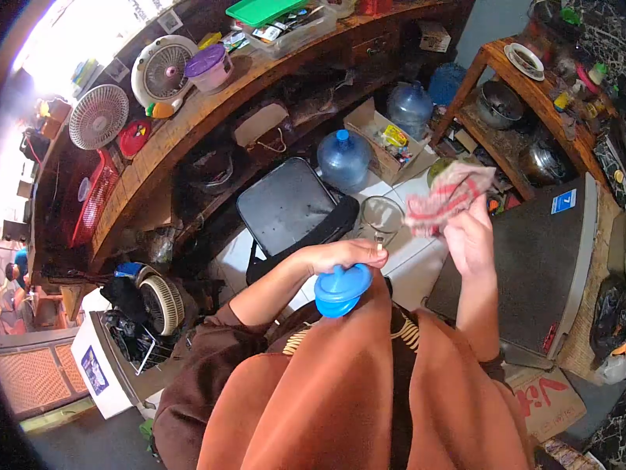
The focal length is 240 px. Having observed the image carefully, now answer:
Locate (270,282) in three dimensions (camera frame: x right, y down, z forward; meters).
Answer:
(-0.063, 0.069, 0.344)

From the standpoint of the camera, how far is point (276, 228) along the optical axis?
1076 millimetres

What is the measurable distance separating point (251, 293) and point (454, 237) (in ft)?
0.985

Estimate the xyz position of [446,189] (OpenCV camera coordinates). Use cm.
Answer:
(16.1, -5.7, 25.7)

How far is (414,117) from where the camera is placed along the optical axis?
50.92 inches

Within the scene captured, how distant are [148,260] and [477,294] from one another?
1354 millimetres

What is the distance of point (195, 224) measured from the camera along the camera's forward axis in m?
1.100

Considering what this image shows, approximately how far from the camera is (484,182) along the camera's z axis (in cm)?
24.2

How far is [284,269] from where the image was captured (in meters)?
0.343

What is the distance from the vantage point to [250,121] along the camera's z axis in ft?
4.385

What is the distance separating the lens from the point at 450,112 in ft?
3.420

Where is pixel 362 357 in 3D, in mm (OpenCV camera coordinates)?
(41, 109, 191)

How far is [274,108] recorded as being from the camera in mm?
1353

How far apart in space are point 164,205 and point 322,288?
96.0 cm

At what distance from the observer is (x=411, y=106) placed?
122.7 cm
